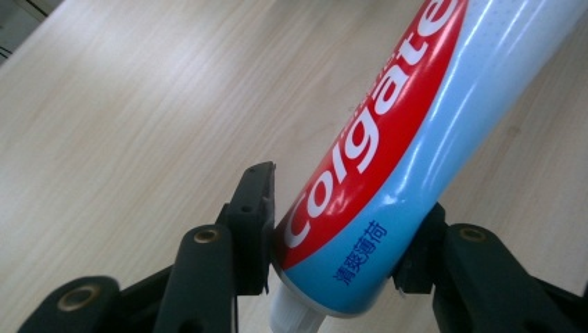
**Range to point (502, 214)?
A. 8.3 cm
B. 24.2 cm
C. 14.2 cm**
C

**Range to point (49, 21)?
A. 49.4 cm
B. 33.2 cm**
B

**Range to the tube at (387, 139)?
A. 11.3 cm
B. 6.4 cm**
B

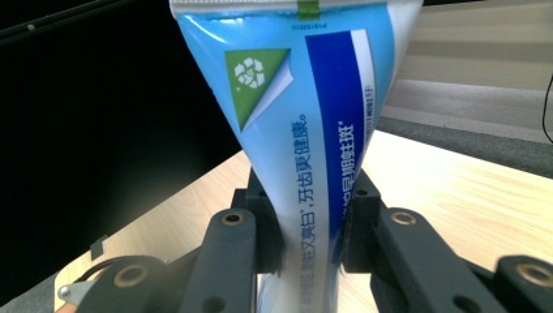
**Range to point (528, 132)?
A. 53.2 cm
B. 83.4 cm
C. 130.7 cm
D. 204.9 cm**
C

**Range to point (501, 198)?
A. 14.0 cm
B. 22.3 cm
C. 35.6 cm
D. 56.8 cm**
C

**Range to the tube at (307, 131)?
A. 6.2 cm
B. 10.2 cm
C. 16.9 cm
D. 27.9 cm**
A

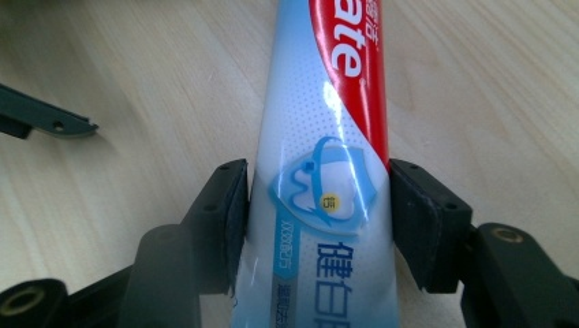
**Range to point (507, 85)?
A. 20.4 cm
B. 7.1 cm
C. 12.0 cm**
C

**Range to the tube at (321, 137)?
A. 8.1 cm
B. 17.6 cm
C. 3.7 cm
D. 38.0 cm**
A

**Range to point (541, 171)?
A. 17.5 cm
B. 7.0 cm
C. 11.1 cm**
C

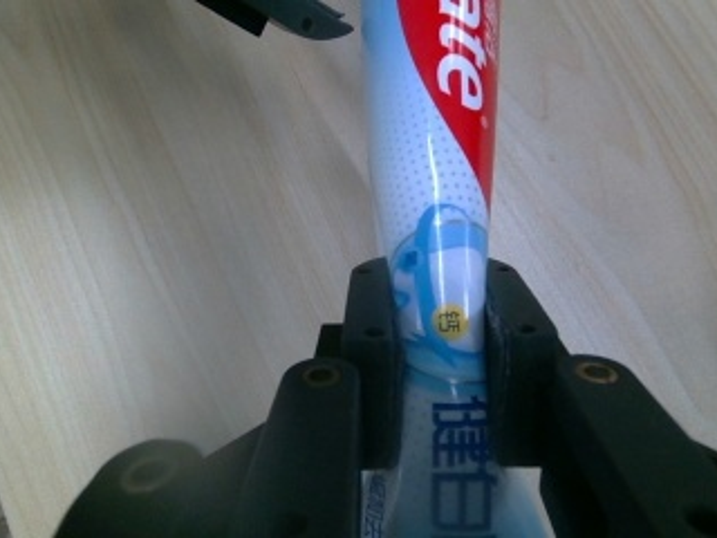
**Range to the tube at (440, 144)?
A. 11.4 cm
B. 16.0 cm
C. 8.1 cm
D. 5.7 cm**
C

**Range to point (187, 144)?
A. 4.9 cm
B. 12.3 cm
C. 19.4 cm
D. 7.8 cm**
C

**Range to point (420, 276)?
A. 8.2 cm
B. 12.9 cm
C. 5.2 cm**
A

